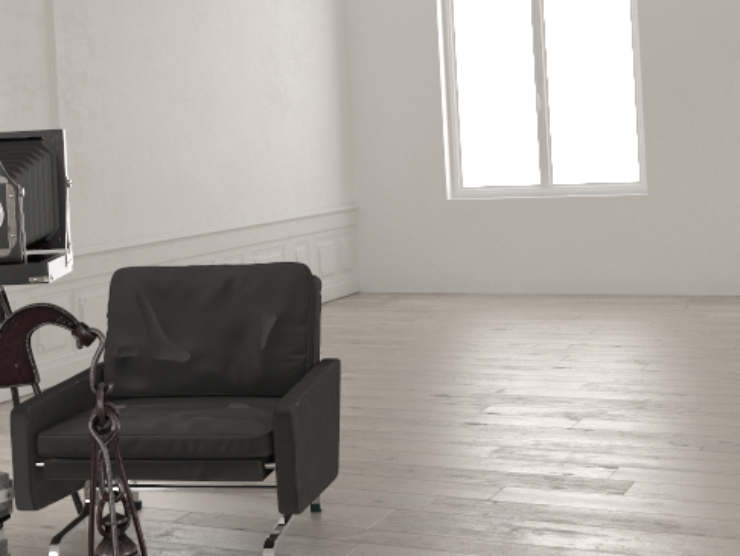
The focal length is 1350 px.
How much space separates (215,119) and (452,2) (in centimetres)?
301

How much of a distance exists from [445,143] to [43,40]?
481 cm

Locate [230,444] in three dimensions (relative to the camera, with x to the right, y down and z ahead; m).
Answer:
(-0.45, 0.53, 4.36)

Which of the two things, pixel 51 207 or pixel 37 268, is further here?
pixel 51 207

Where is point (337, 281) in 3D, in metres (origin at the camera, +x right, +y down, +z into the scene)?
(-0.29, 0.02, 12.00)

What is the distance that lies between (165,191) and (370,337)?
1.79 meters

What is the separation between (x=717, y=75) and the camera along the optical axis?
11.0 m

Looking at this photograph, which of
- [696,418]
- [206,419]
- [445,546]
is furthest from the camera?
[696,418]

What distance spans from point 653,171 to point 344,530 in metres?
6.96

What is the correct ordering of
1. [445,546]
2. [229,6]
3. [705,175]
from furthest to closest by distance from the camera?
[705,175]
[229,6]
[445,546]

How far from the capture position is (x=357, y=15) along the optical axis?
39.9 feet

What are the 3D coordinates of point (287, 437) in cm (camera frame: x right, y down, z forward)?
(-27, 50, 434)

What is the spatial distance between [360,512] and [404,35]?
7.41 m

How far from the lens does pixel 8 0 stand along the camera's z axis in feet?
25.3

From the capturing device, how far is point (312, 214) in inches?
452

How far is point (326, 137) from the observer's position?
1184 centimetres

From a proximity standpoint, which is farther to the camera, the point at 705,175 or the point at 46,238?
the point at 705,175

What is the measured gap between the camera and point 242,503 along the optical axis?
545cm

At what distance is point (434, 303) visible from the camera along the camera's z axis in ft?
37.4

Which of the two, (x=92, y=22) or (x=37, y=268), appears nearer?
(x=37, y=268)

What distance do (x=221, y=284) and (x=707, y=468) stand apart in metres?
2.17

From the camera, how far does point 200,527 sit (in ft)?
16.8

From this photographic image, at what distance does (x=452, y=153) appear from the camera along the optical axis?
1213 cm
